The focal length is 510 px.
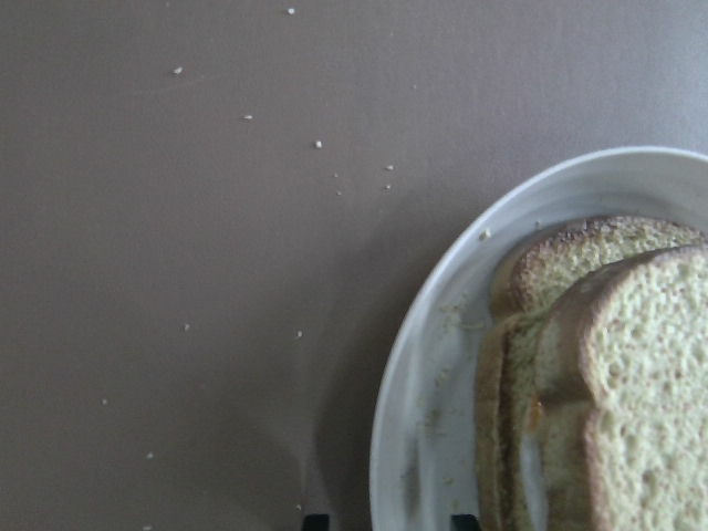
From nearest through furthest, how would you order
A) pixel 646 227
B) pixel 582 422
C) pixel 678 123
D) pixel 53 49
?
pixel 582 422, pixel 53 49, pixel 646 227, pixel 678 123

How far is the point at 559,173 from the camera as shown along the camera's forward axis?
15.8cm

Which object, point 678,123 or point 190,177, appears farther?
point 678,123

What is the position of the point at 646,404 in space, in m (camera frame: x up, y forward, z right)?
(-0.032, 0.120, 0.068)

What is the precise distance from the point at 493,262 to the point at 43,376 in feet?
0.43

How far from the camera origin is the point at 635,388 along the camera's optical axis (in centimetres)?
12.0

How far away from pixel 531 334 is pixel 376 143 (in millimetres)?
76

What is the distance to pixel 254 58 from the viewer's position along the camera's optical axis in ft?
0.52

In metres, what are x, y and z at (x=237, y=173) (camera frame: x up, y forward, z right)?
(0.029, 0.156, -0.035)

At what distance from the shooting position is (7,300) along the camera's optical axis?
0.14 meters

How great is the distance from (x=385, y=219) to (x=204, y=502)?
101mm

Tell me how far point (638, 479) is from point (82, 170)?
162mm

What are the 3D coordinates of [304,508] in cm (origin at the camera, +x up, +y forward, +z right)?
(-7.1, 15.3, -1.5)

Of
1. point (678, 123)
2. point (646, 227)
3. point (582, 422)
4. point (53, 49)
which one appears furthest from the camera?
point (678, 123)

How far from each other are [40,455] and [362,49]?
15.3cm

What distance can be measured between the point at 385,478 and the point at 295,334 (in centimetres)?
4.9

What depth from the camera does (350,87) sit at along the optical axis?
0.544 ft

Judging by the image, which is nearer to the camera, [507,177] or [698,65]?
[507,177]

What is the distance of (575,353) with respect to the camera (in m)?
0.12

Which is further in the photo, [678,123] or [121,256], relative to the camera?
[678,123]

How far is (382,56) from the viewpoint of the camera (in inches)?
6.65

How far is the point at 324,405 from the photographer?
157 mm

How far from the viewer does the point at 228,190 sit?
0.15 meters
